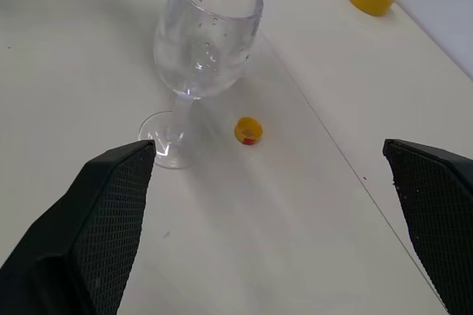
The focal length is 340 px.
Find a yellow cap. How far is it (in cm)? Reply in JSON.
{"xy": [248, 131], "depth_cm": 37.2}
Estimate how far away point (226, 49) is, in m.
0.231
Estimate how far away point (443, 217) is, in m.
0.075
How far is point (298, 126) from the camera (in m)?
0.416
